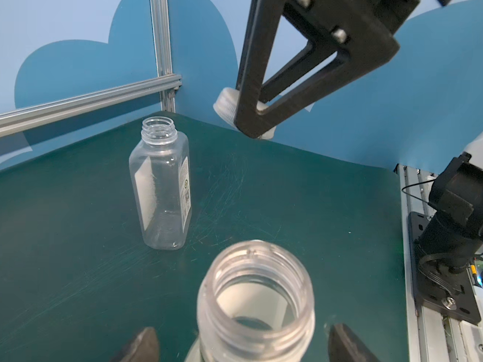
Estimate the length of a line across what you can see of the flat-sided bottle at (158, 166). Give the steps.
True size ≈ 16.2 cm
Endpoints: (157, 116), (162, 249)
Size in pixels = √((162 - 157)² + (249 - 116)²) = 133 px
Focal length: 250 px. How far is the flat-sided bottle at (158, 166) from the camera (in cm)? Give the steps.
Depth = focal length × true size / size in pixels = 250 × 16.2 / 133 = 30.5 cm
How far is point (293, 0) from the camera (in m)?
0.10
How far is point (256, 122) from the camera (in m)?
0.13
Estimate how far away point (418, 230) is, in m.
0.40
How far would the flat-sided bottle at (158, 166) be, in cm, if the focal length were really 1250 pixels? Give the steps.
Depth = focal length × true size / size in pixels = 1250 × 16.2 / 133 = 152.3 cm
